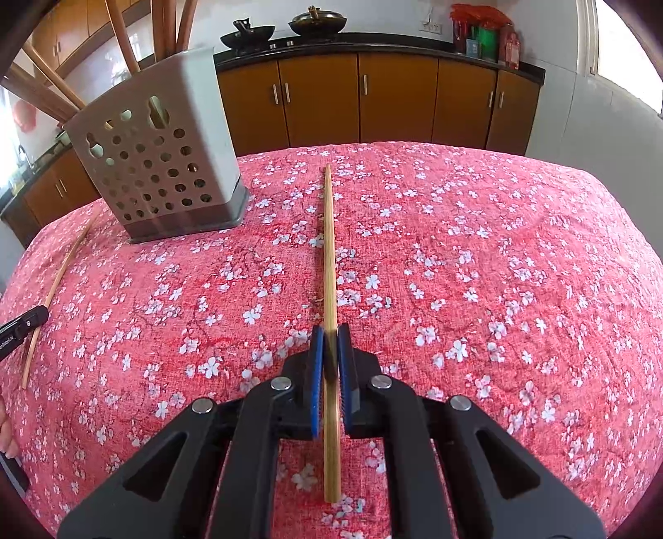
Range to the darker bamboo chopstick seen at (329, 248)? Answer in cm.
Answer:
16.5 cm
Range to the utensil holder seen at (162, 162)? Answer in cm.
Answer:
14.3 cm
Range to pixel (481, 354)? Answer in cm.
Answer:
11.4 cm
